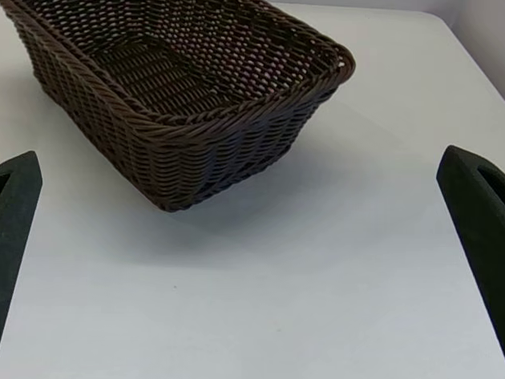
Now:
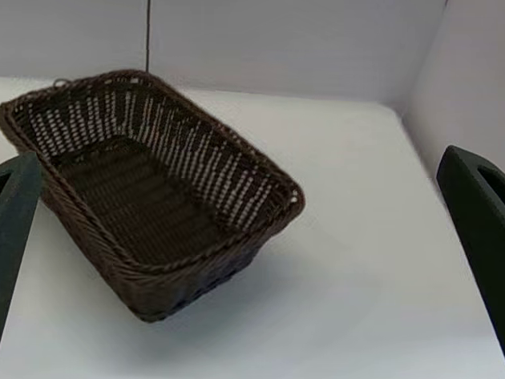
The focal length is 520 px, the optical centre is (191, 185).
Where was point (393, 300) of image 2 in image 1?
hidden
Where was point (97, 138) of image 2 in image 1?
[110, 33]
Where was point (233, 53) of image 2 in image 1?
out of view
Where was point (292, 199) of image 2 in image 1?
[340, 63]
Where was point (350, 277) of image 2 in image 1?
[406, 170]
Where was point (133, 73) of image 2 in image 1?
out of view
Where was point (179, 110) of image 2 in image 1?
out of view
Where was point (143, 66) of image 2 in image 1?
out of view
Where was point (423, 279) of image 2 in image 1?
hidden
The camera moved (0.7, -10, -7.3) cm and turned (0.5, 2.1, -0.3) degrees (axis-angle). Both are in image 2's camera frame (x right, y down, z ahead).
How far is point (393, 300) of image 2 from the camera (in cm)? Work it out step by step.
Match in image 1: hidden, so can't triangulate
Depth: about 50.2 cm
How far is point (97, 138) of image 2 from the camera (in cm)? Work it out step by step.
Match in image 1: (110, 33)
Lens distortion: small
With the camera's turn undone = (110, 33) rotated by (-0.5, -2.1, 0.3) degrees = (91, 36)
Disparity in y = 36 - 138 = -102 px
Pixels from centre = 36 - 185 = -149 px
Depth = (focal length * move down - pixels from centre * move ahead) / disparity = (520 * (-10) - (-149) * (-7.3)) / (-102) = (-5200 - 1087.7) / (-102) = -6287.7 / (-102) = 61.6 cm
